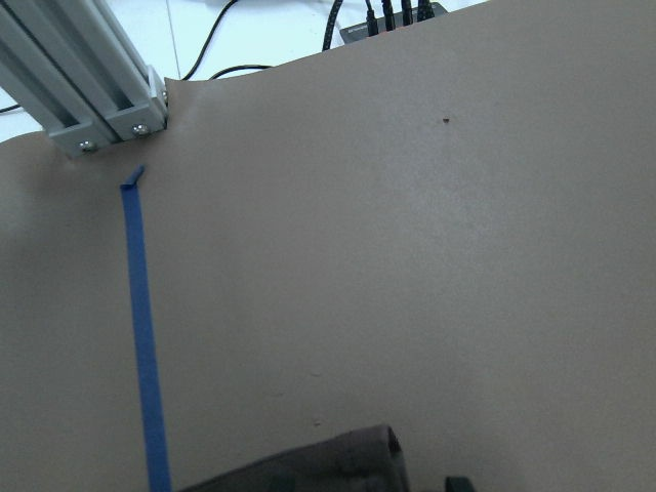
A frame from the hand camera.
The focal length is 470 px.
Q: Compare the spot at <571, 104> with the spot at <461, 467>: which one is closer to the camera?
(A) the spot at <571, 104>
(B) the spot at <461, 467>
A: B
